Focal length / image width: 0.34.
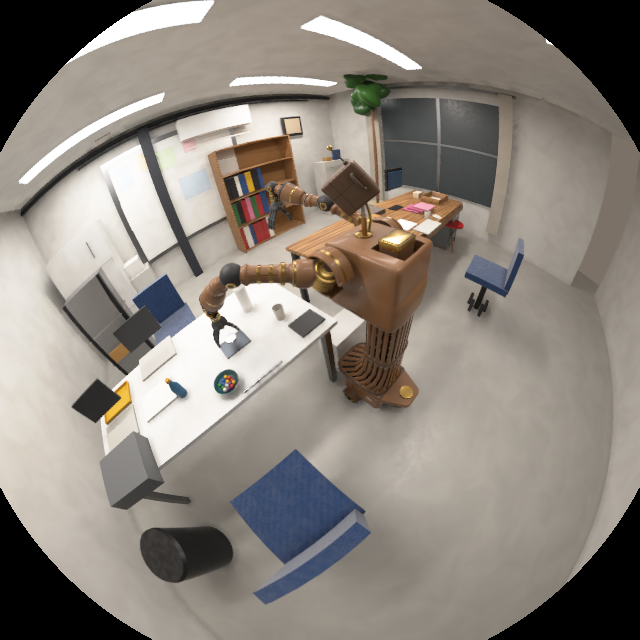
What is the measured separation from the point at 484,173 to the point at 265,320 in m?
4.146

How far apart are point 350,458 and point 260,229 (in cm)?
386.9

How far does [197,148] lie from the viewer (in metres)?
2.339

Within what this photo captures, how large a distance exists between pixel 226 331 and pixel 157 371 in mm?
592

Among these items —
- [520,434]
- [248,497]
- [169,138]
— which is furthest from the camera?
[169,138]

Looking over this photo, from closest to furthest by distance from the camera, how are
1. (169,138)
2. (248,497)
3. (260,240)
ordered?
1. (248,497)
2. (169,138)
3. (260,240)

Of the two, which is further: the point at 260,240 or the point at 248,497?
the point at 260,240

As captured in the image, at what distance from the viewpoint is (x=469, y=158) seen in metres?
2.368

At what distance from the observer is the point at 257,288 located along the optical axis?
1621mm

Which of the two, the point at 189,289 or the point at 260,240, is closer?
the point at 189,289

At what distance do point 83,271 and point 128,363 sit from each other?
1525 millimetres

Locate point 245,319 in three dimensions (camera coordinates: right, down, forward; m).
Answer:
(-0.497, -0.003, 1.393)

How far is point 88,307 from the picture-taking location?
4.000 feet

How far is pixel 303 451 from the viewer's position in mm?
1397

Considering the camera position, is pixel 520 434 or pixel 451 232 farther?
pixel 451 232

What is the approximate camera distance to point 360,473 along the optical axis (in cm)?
122.9

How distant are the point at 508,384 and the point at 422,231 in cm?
171.9

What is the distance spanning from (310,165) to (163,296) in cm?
423.4

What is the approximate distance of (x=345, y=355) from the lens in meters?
1.632

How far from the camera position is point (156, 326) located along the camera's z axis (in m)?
1.259

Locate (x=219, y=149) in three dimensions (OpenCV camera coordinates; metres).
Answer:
(-1.697, -2.879, 2.600)

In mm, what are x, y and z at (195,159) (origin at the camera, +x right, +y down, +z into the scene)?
(-2014, -2596, 2433)

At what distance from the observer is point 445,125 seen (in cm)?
222.6
